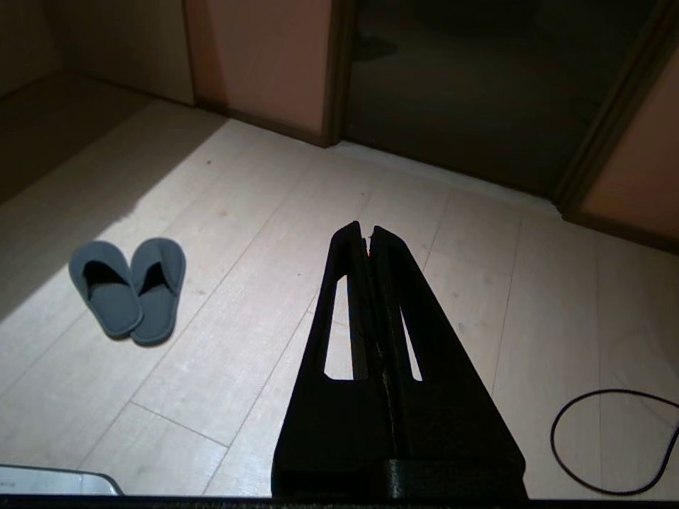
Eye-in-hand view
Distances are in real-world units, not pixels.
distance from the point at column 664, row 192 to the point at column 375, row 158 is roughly 0.74 meters
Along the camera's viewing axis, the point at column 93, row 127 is 1.34 meters out.
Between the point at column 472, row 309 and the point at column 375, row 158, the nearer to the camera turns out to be the point at column 472, row 309.
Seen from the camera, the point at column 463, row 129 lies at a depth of 1.26 meters.
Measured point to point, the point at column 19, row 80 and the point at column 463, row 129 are 1.38 meters apart.
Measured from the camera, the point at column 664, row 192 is 1.12 meters away.
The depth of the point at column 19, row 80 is 1.43 meters.
